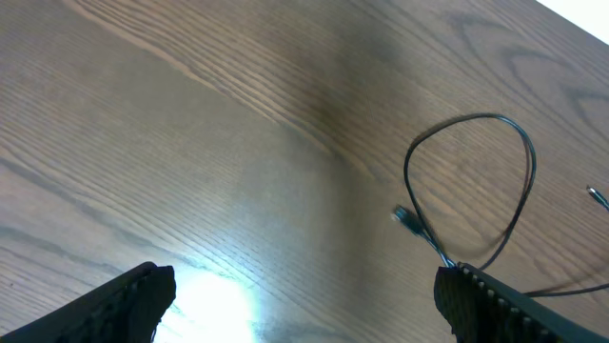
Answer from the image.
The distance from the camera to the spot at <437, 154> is 404 millimetres.
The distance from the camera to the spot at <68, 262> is 338 millimetres.
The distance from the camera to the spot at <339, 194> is 383 millimetres.
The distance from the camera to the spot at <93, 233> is 345 millimetres.
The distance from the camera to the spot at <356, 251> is 378 millimetres.
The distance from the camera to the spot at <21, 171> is 342 millimetres.
